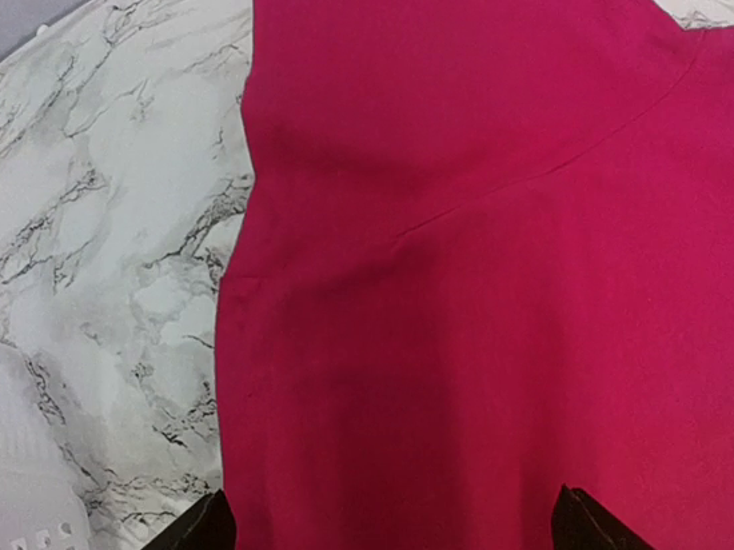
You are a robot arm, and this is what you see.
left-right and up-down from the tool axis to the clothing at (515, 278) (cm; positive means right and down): (3.8, -3.3)
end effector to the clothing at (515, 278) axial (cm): 6.1
